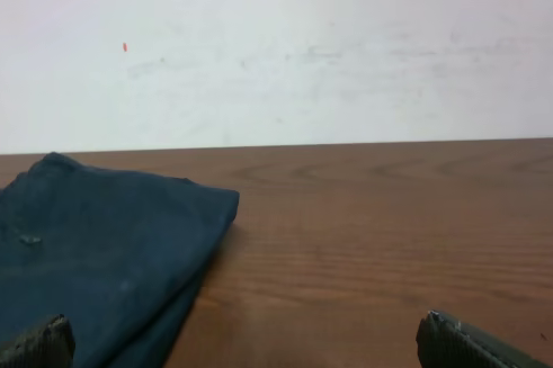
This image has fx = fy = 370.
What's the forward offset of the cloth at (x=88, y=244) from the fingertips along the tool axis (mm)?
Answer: approximately 179 millimeters
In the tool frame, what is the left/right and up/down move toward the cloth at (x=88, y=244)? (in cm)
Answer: left 12.8 centimeters, then down 8.9 centimeters
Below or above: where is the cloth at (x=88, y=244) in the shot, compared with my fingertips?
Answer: above
